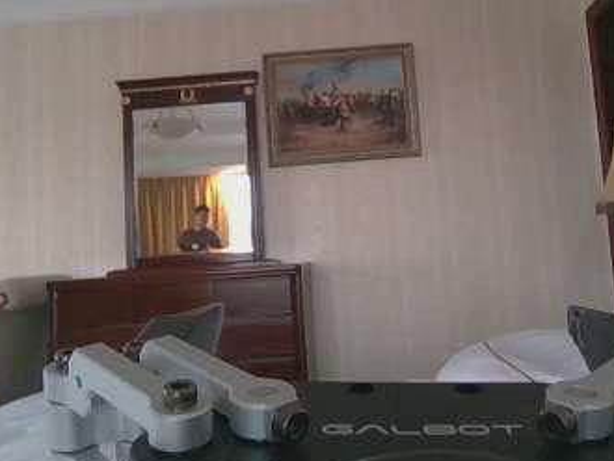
Find the distance between the surface at (601, 220) and the camera. Report lengths in m.
Answer: It's 3.55 meters away.
Work out how far the surface at (560, 277) is from the camera's viewpoint. Report lengths in m.
Answer: The depth is 3.57 meters.
What distance separates the surface at (274, 112) from the camera? Report lengths in m.
Answer: Around 3.72 meters.
i need the depth for the surface at (510, 207)
Report lengths in m.
Answer: The surface at (510, 207) sits about 3.60 meters away.
What's the spatial distance between the surface at (274, 112) and the surface at (601, 220)? Report lengths in m.
Answer: Around 1.73 meters.
